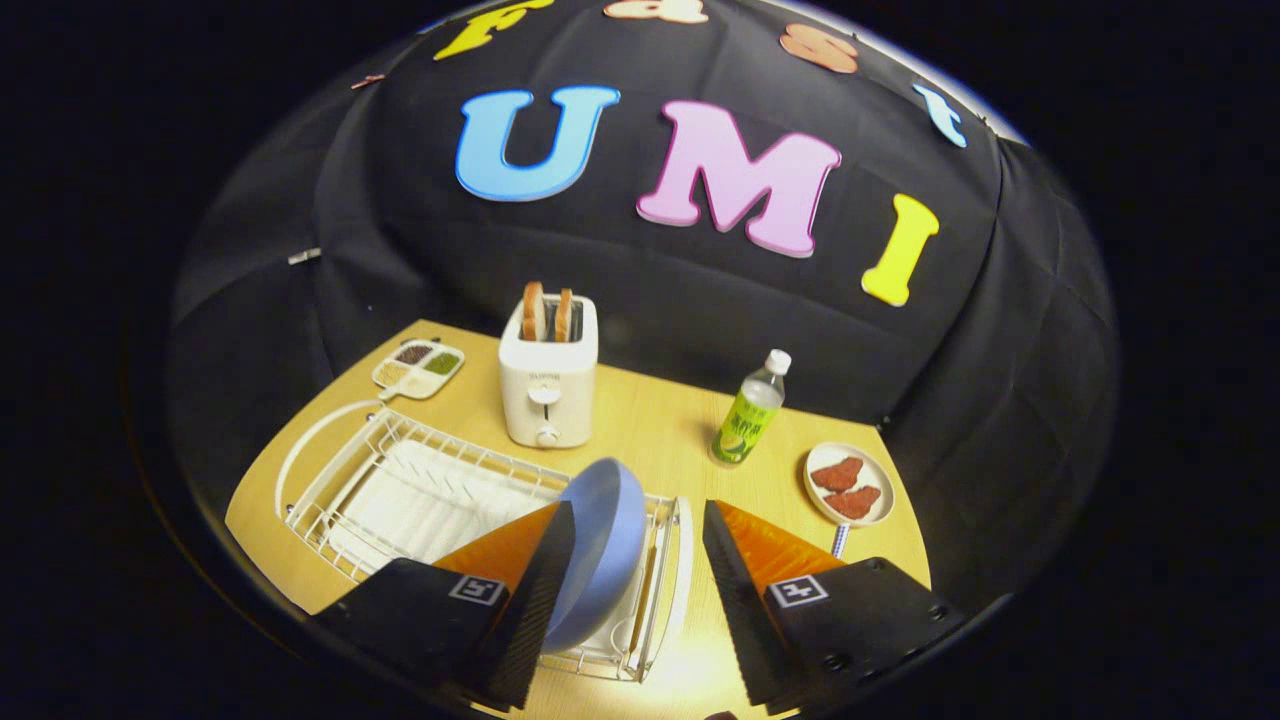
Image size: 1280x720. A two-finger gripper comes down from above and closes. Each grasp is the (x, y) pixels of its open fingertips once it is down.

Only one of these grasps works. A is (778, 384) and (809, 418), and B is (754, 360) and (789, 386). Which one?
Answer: B

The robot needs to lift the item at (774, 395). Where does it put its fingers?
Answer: [[748, 372], [798, 381]]

